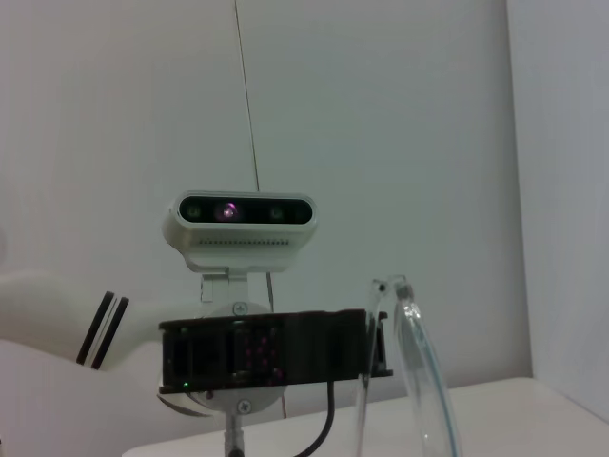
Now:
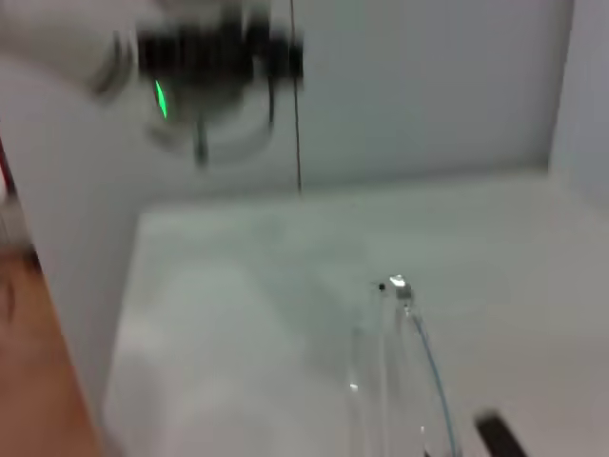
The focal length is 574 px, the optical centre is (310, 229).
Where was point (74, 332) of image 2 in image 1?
out of view
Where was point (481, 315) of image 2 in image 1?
out of view
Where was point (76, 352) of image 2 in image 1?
out of view
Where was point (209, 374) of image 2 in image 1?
out of view
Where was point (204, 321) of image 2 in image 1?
out of view
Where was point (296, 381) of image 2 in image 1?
out of view
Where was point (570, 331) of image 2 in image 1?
out of view
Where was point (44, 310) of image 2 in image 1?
out of view
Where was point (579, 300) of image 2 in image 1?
out of view
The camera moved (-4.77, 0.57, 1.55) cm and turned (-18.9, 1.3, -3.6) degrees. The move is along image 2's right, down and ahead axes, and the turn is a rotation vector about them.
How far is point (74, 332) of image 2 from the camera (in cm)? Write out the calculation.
Same point in image 1: out of view, so can't triangulate
Depth ≈ 82.8 cm
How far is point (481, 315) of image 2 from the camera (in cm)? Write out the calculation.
Same point in image 1: out of view, so can't triangulate
Depth ≈ 56.5 cm
